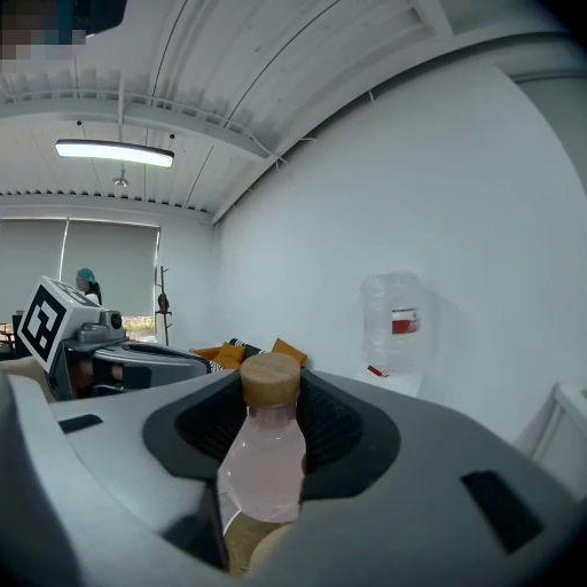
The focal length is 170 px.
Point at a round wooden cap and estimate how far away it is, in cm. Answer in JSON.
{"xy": [272, 378], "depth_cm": 7.1}
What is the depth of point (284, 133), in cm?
140.1
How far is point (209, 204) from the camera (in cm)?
287.6
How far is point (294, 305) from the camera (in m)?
1.512
